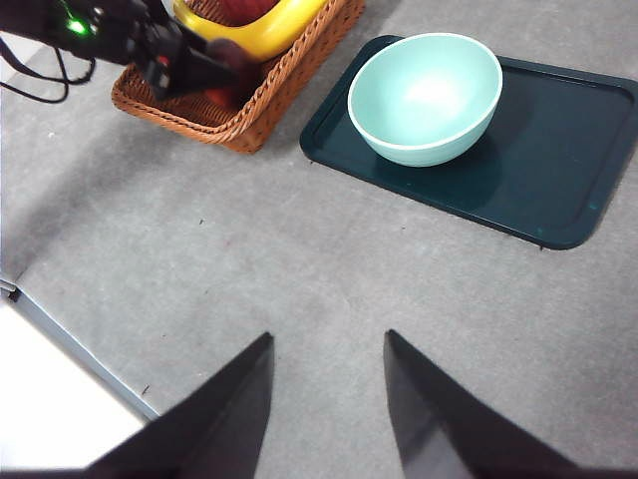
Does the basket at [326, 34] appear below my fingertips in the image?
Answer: Nope.
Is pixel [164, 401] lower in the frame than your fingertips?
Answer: Yep.
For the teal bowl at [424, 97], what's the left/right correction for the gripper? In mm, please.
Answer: My estimate is 88 mm right.
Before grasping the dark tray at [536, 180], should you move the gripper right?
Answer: Yep
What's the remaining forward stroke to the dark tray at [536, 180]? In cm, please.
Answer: Something like 24.0 cm.
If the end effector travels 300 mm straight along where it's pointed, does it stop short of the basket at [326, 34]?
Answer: Yep
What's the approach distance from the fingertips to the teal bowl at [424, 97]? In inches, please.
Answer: It's 12.7 in.
